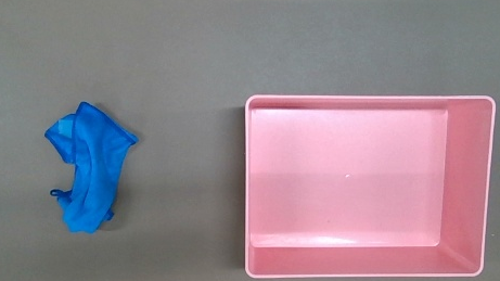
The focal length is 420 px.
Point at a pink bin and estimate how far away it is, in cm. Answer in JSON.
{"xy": [368, 186], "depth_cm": 64.2}
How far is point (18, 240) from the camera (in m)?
0.658
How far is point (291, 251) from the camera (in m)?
0.644
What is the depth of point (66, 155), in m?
0.628
